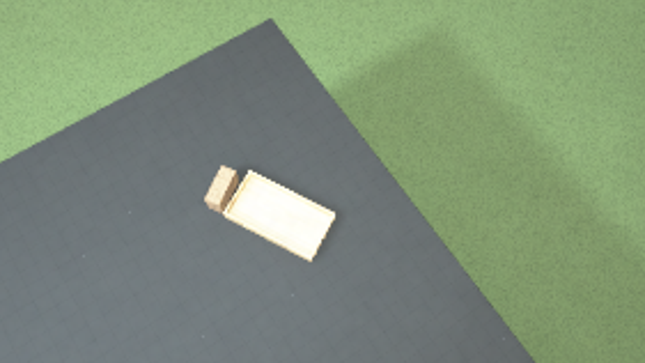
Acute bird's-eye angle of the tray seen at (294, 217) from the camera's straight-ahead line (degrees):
65
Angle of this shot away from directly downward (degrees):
20
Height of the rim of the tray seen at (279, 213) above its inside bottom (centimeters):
1.8
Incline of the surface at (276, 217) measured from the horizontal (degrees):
0
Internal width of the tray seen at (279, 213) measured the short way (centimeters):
7.9
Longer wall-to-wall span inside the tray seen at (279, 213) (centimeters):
15.7
